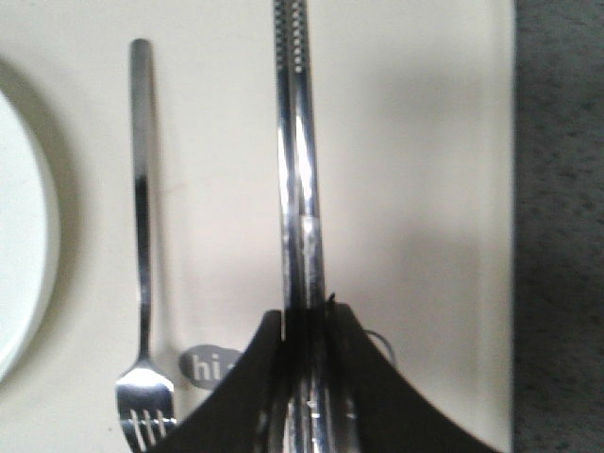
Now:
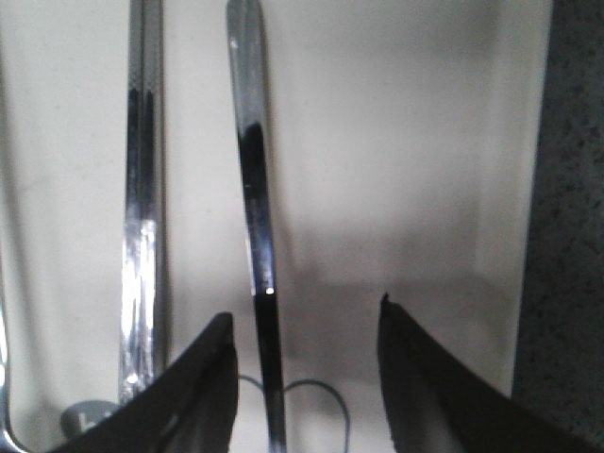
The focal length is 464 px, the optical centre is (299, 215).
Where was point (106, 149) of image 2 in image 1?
[225, 165]
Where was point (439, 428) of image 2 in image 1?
on the gripper
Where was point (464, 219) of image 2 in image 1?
[473, 211]
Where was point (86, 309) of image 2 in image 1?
[204, 276]
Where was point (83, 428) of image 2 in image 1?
[195, 366]
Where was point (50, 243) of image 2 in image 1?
[182, 229]
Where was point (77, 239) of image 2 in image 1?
[201, 226]
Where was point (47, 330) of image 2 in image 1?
[175, 292]
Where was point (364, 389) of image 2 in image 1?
[404, 336]
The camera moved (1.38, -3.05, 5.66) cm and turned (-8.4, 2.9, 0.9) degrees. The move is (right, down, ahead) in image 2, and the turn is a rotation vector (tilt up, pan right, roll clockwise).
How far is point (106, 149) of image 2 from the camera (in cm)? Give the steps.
Same point in image 1: (225, 165)
Lens distortion: small
Corrected for the turn = (225, 165) rotated by (8.4, -2.9, -0.9) degrees = (197, 95)
Disparity in x = 197 - 106 = 91 px
Pixels from centre = 197 - 299 = -102 px
Depth = (focal length * move right - pixels from centre * move ahead) / disparity = (464 * 1.38 - (-102) * 5.66) / 91 = (640.32 - (-577.32)) / 91 = 1217.64 / 91 = 13.4 cm
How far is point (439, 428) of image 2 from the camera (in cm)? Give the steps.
Same point in image 1: it moves with the camera, so can't triangulate
Estimated depth ≈ 7.0 cm
